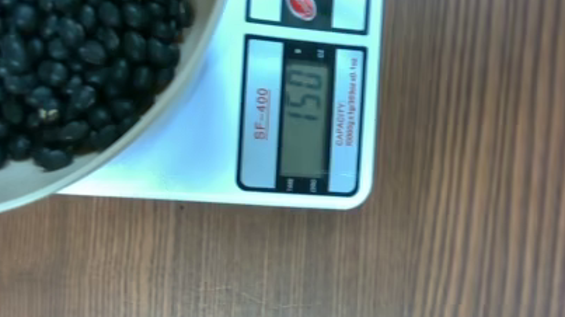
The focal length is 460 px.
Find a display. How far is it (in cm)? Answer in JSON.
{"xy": [303, 142], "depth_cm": 20.2}
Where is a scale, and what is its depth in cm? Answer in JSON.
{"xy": [265, 139], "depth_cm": 19.9}
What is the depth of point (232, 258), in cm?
22.0
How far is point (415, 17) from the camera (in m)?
0.219
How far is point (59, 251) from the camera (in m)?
0.217
